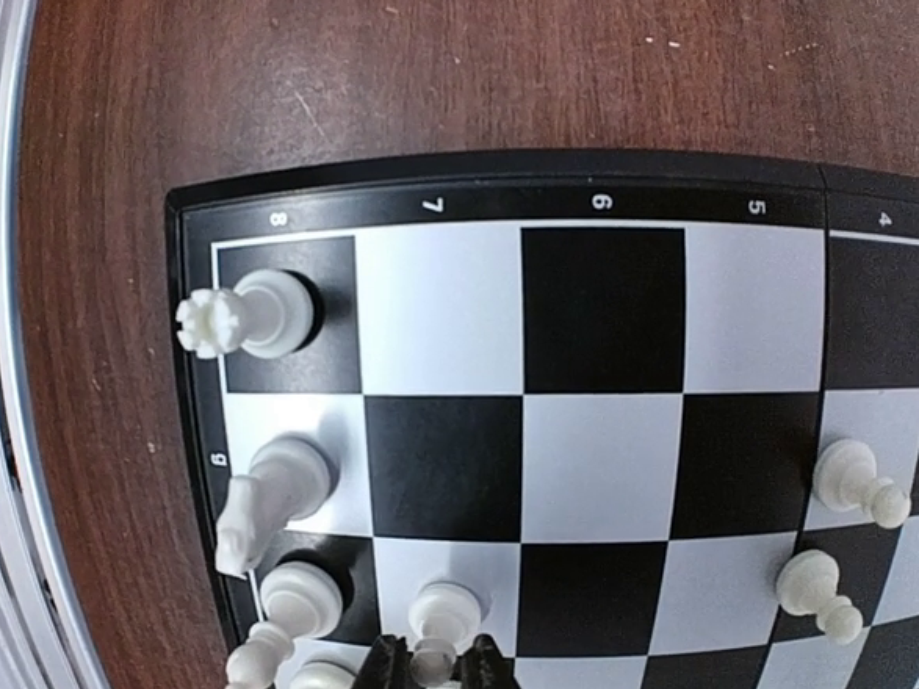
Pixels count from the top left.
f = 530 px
With the gripper as reference, the board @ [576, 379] sits to the right.
The white pawn @ [810, 578] is at a depth of 8.8 centimetres.
To be level with the board, the gripper must still advance 2.6 centimetres.
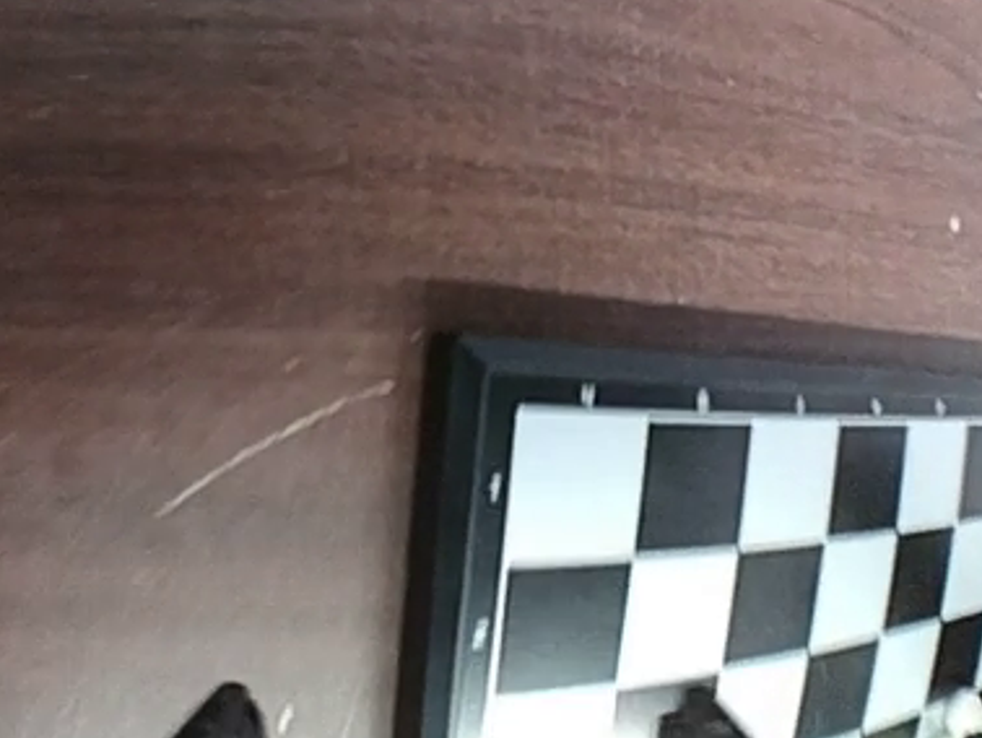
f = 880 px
With the gripper as reference, the chessboard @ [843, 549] sits to the right.
The chessboard is at a depth of 21.5 centimetres.
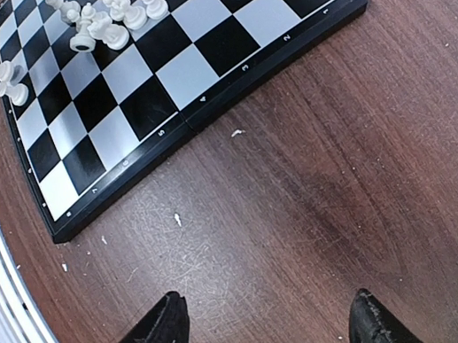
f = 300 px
With the gripper as reference, the white pawn @ [158, 8] sits to the left.
The white pawn @ [158, 8] is at a depth of 18.2 centimetres.
